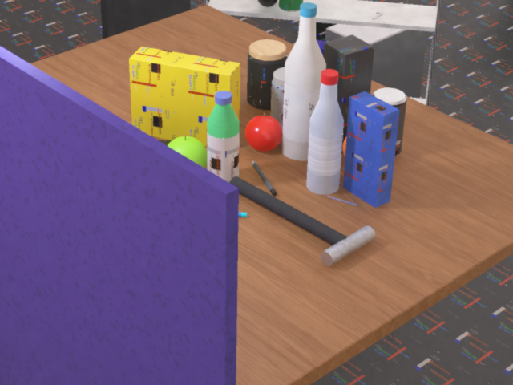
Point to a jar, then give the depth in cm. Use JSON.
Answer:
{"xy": [263, 70], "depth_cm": 221.9}

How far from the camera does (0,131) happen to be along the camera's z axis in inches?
65.75

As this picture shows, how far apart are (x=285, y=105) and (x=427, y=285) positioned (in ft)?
1.569

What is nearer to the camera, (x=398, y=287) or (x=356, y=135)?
(x=398, y=287)

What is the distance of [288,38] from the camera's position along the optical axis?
15.486ft

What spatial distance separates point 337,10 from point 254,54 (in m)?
1.182

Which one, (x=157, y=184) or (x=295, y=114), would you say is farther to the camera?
(x=295, y=114)

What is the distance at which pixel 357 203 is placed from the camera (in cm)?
198.0

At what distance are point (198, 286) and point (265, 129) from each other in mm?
730

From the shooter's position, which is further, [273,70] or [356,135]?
[273,70]

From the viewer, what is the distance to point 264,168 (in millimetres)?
2075

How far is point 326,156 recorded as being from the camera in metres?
1.959

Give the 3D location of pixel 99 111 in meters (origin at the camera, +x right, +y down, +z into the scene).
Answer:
(-0.207, -0.107, 1.452)

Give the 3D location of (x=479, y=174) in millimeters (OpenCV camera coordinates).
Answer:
(421, -34, 2074)

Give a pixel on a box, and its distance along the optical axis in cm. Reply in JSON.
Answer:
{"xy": [370, 148], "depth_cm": 192.3}

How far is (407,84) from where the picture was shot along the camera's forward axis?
386.5 cm

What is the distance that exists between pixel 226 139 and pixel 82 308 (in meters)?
0.441

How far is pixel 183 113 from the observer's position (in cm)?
211.7

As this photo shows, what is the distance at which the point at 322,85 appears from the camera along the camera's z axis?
6.258ft
